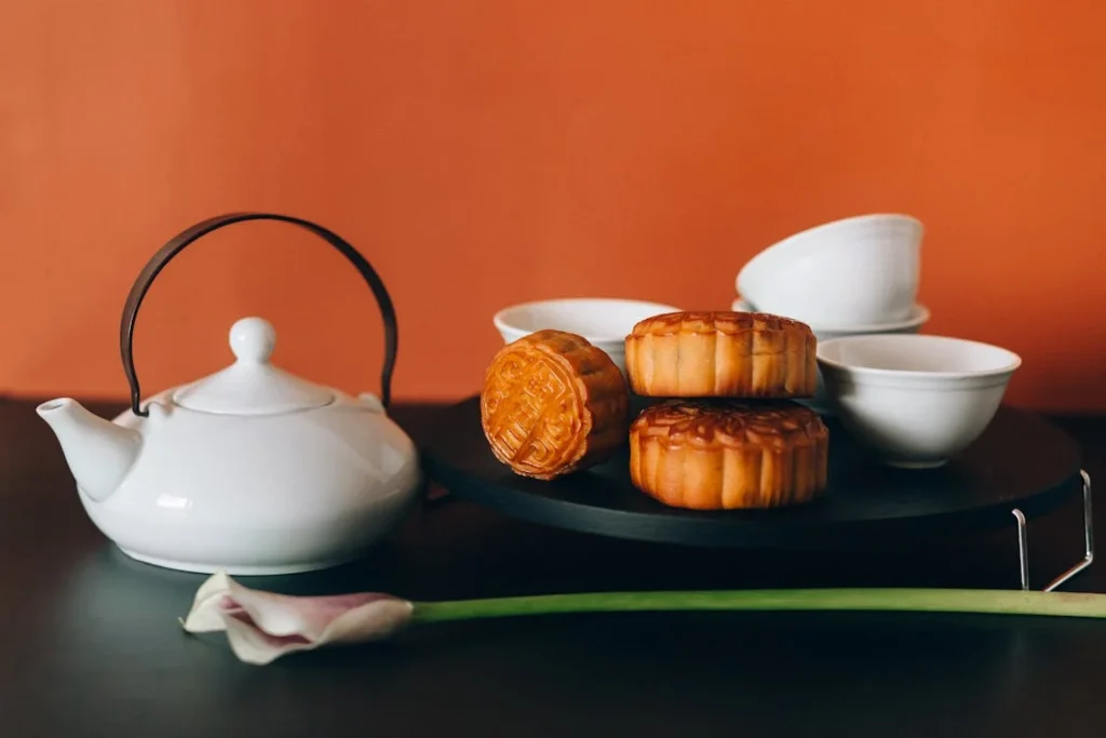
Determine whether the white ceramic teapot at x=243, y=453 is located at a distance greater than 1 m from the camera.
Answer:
No.
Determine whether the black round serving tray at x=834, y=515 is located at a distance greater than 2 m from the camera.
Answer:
No.
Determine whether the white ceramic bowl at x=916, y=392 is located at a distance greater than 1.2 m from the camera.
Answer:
No.
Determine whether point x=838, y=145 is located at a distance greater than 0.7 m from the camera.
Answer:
Yes.
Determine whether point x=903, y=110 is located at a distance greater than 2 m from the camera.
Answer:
No.
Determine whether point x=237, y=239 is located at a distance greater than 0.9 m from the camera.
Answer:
Yes.
